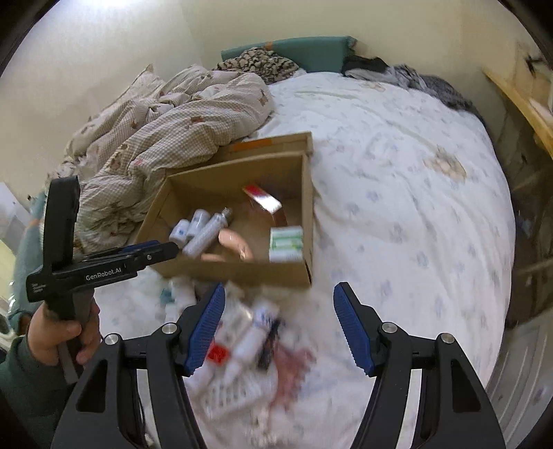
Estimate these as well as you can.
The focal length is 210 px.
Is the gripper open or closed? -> Open
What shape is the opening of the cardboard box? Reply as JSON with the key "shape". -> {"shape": "rectangular"}
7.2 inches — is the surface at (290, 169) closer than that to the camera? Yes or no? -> No
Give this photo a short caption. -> Cardboard box and clutter on a bed
